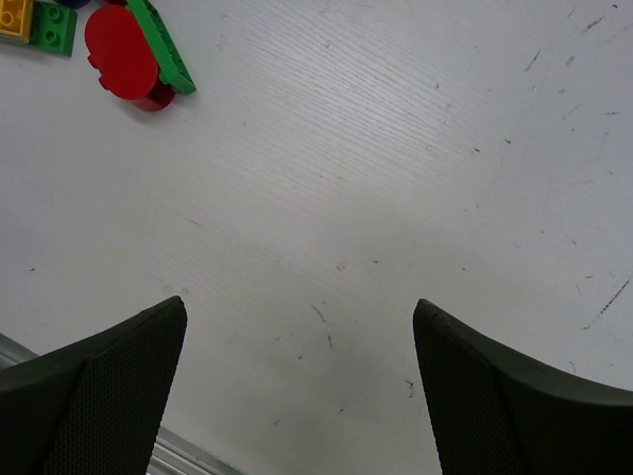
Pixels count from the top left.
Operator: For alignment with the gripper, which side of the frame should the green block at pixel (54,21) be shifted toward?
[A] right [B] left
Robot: A
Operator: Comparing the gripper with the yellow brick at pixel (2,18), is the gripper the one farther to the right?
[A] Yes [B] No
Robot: A
